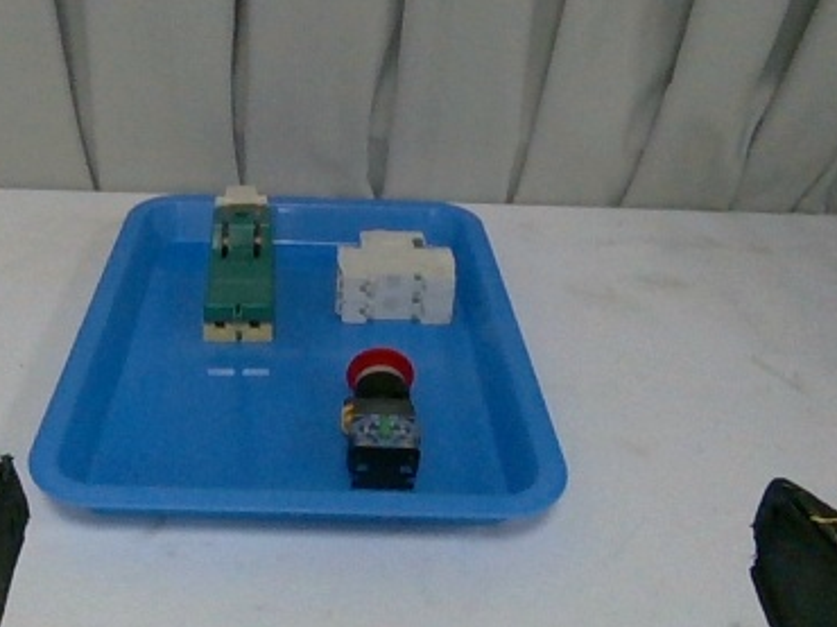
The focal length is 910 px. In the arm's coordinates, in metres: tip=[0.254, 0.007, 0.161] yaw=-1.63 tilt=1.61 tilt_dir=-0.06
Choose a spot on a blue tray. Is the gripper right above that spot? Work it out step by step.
Blue tray: pixel (166, 419)
Spot straight below the gripper: below the image
Offset right in the image: about -0.073 m
Offset up in the image: about 0.336 m
Image right, in the arm's axes = (cos(yaw), sin(yaw)) = (cos(-1.63), sin(-1.63)) = (-0.059, -0.998)
Image up, in the arm's axes = (-sin(yaw), cos(yaw)) = (0.998, -0.059)
Move = offset right * image right + offset up * image up = -0.073 * (-0.059, -0.998) + 0.336 * (0.998, -0.059) = (0.340, 0.053) m
New position = tip + move = (0.254, 0.007) + (0.340, 0.053) = (0.594, 0.060) m
Length of the move = sqrt(0.340^2 + 0.053^2) = 0.344 m
Lined up (within 0.02 m)? 0.344 >= 0.02, so no
